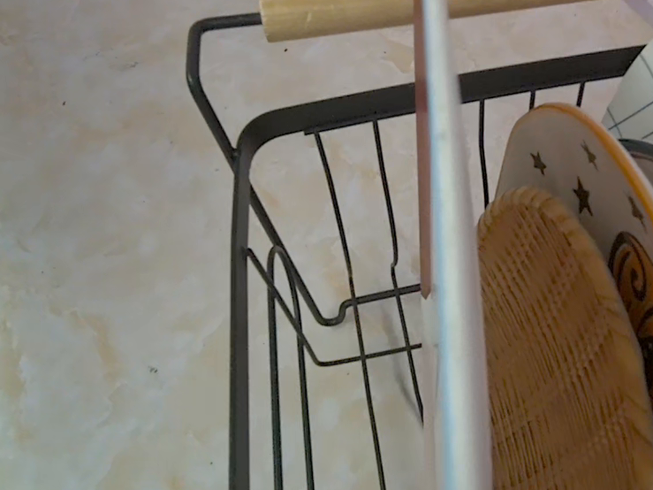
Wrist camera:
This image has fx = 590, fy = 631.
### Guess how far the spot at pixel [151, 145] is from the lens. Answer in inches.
19.5 in

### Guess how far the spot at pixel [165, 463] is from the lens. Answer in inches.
14.4 in

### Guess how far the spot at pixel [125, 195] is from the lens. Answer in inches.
18.7 in

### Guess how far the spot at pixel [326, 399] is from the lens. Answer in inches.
14.4 in

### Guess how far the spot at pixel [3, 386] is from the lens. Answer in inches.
16.2 in

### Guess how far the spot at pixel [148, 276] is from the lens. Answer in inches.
17.1 in

